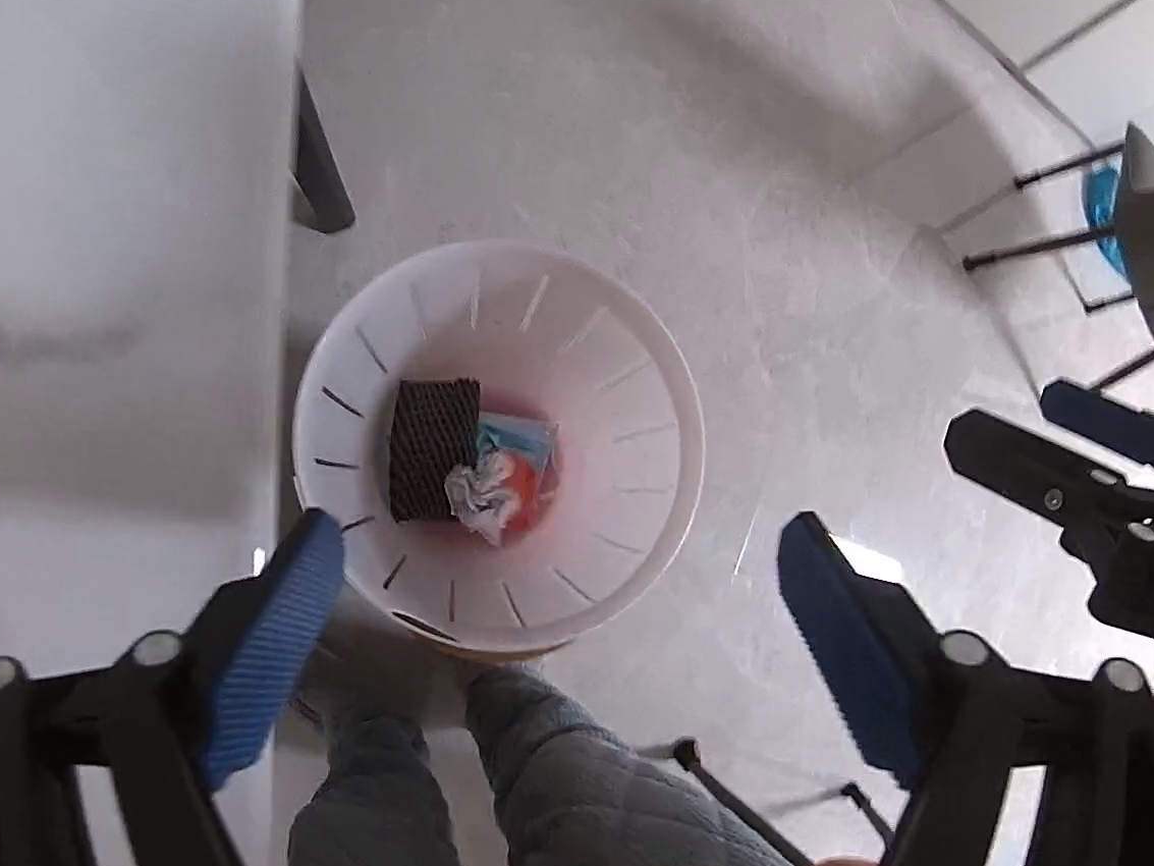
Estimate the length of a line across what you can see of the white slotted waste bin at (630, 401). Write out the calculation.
True size ≈ 25.0 cm
Opposite edges: (395, 265), (604, 621)
Size in the image = √((604 − 395)² + (621 − 265)²) = 413 px
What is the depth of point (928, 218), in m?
1.150
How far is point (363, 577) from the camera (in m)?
0.333
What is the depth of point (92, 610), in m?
0.107
